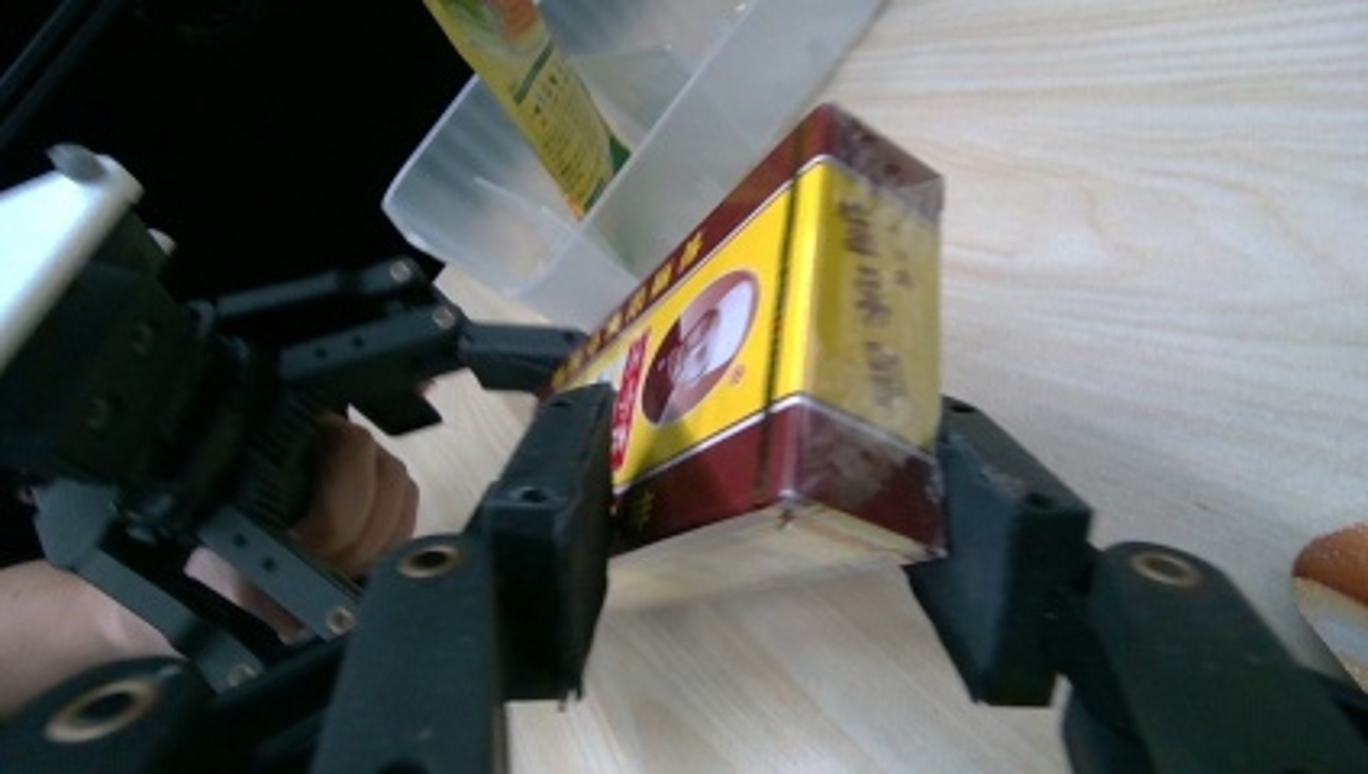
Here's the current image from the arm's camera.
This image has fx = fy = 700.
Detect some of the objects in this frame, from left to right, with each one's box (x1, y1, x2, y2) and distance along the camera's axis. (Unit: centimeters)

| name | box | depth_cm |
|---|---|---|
| clear plastic container | [384, 0, 881, 329] | 27.1 |
| yellow green packet | [426, 0, 629, 216] | 26.6 |

